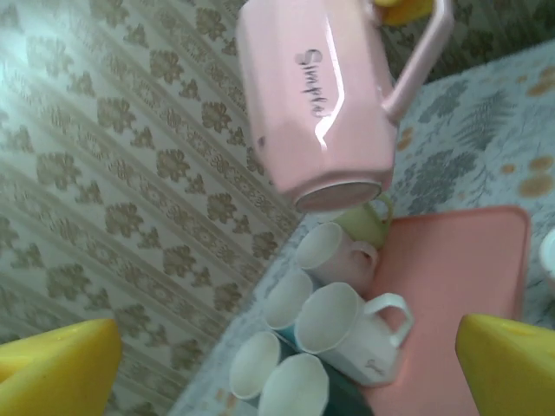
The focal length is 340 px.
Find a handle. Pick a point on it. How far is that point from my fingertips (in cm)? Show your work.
Where the fingertips would meet: pixel (286, 332), depth: about 9.4 cm
Handle: pixel (425, 56), depth: about 15.2 cm
Forward = object depth - fingertip depth = 15.2 - 9.4 = 5.8 cm
Right of the fingertips: about 6.4 cm
Down from the fingertips: about -10.3 cm
Distance = sqrt(forward^2 + right^2 + down^2) = sqrt(5.8^2 + 6.4^2 + (-10.3)^2) = 13.4 cm
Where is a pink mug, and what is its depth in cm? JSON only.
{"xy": [324, 106], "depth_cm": 15.1}
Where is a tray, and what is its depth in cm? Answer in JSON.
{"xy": [455, 263], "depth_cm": 42.0}
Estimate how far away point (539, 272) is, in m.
0.348
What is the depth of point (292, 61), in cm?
15.8
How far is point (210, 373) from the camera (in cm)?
62.5
